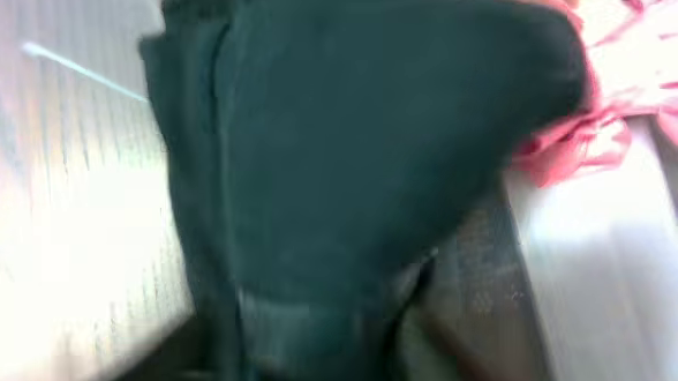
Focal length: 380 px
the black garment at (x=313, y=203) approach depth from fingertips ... 1.1 cm
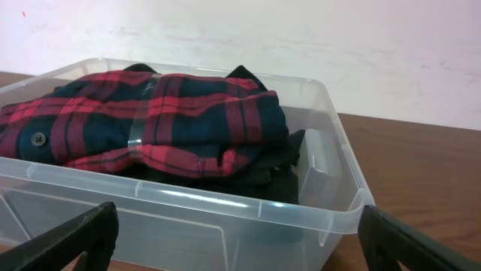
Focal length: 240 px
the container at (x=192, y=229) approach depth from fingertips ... 6.6 cm
